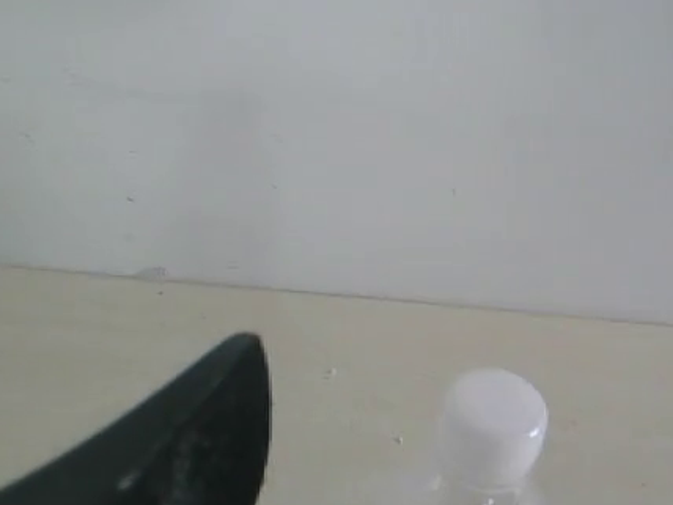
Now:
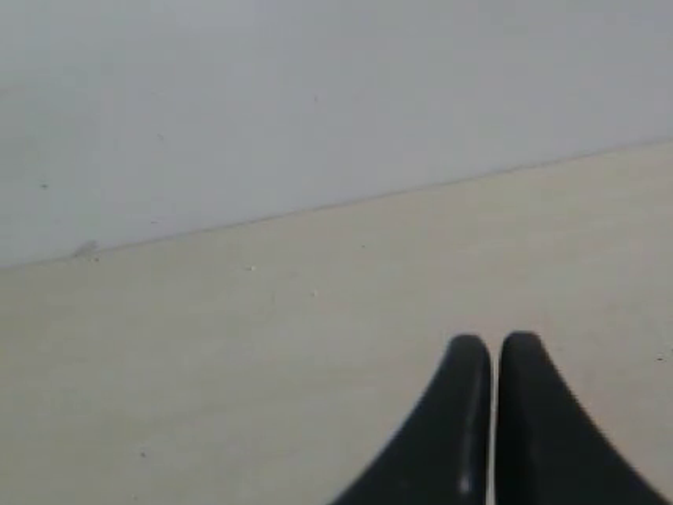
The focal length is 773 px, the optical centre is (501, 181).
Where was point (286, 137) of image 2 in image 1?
[404, 232]
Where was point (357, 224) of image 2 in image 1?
[451, 351]
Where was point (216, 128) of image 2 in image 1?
[334, 204]
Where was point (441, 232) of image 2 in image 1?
[545, 400]
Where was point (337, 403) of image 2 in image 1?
out of view
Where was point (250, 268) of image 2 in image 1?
[329, 380]
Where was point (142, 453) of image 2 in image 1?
out of view
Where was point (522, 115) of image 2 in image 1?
[659, 279]
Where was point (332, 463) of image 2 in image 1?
out of view
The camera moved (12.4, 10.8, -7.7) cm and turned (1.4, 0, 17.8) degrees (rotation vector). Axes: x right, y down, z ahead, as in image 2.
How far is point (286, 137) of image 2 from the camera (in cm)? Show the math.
Match in image 1: (404, 232)
Lens distortion: small
Without the rotation = (404, 232) rotated by (-1.4, 0, -17.8) degrees = (427, 278)
Parallax in x = 427 - 286 = 141 px
Pixels from centre = 427 - 501 = -74 px
Depth = (focal length × move right - pixels from centre × move ahead) / parallax = (773 × 12.4 - (-74) × (-7.7)) / 141 = (9585.2 - 569.8) / 141 = 9015.4 / 141 = 63.9 cm
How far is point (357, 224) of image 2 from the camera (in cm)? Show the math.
Match in image 1: (451, 351)
Lens distortion: small
Without the rotation = (451, 351) rotated by (-1.4, 0, -17.8) degrees = (508, 378)
Parallax in y = 378 - 224 = 154 px
Pixels from centre = 378 - 181 = 197 px
Depth = (focal length × move down - pixels from centre × move ahead) / parallax = (773 × 10.8 - 197 × (-7.7)) / 154 = (8348.4 - (-1516.9)) / 154 = 9865.3 / 154 = 64.1 cm
